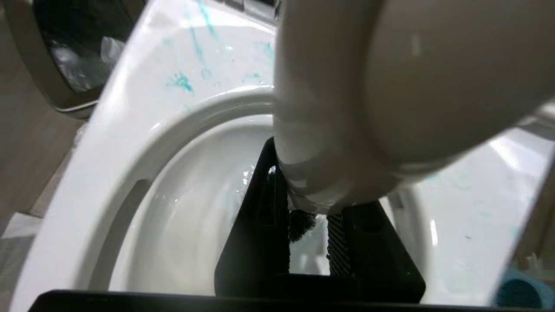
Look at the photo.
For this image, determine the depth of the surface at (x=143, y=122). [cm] About 24.1 centimeters.
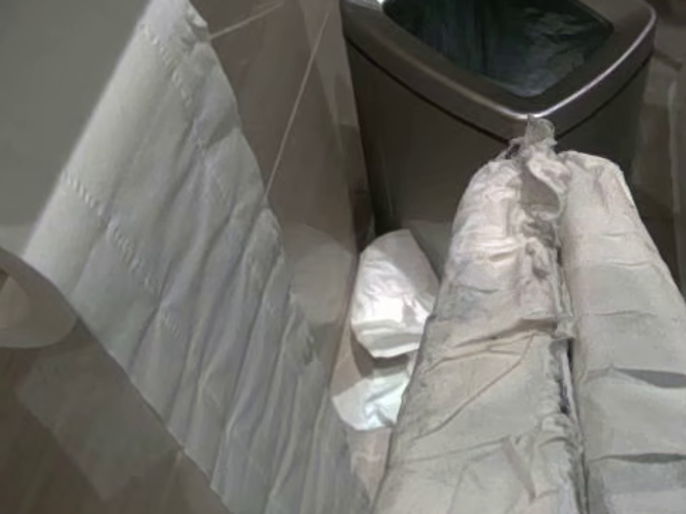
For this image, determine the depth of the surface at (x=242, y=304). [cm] About 33.7 centimeters.
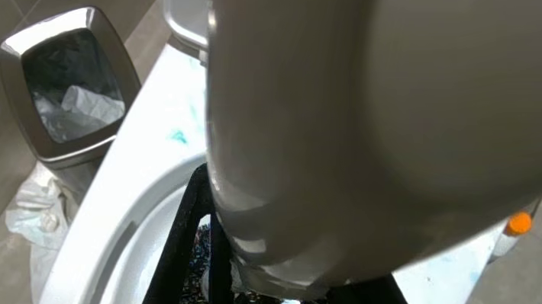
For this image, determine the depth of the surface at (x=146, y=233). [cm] About 54.9 centimeters.
